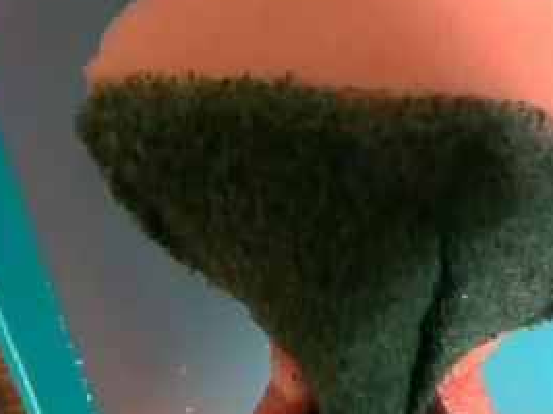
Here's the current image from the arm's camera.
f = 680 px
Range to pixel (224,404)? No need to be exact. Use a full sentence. Pixel (224,404) lies at roughly 23 cm from the camera.
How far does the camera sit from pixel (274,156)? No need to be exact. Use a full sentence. The camera depth at pixel (274,156) is 6 cm.
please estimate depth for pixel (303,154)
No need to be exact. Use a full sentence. The camera is separated from pixel (303,154) by 6 cm.
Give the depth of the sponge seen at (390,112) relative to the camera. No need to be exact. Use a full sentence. The sponge seen at (390,112) has a depth from the camera of 6 cm.
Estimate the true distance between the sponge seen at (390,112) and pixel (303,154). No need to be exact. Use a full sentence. distance from the sponge seen at (390,112) to pixel (303,154) is roughly 1 cm
